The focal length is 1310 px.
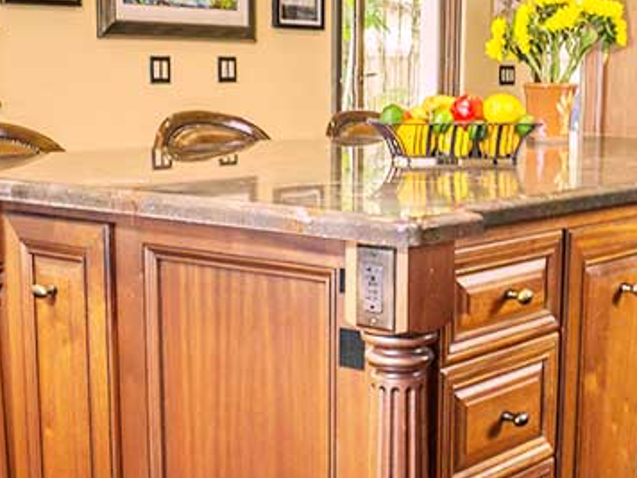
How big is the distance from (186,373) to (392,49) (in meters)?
4.99

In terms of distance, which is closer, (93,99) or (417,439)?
(417,439)

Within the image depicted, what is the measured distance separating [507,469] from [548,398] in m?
0.17

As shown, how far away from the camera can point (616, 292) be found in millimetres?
2386

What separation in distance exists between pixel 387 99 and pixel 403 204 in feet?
16.9

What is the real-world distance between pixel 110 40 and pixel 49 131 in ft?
1.48

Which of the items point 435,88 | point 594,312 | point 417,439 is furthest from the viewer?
point 435,88

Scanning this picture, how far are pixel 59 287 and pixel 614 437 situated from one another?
106 centimetres

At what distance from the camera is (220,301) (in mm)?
2117

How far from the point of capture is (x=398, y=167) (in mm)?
2603

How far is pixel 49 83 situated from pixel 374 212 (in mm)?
3359

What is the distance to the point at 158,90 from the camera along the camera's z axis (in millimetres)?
5393

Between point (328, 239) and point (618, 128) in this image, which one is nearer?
point (328, 239)

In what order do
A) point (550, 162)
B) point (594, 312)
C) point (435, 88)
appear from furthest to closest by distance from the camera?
point (435, 88) → point (550, 162) → point (594, 312)

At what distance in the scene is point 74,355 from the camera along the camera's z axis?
2.36 m

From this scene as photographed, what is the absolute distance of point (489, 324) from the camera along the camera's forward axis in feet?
6.77

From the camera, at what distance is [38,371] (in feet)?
8.03

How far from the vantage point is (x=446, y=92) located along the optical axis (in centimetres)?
722

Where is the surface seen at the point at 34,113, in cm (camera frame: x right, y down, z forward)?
(-103, -45, 497)

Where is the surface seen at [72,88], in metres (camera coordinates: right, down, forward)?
(-0.92, -0.56, 5.09)

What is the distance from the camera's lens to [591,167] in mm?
2691

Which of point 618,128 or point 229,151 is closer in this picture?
point 229,151

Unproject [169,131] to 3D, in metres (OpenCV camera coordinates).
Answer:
(-0.37, -0.27, 3.36)
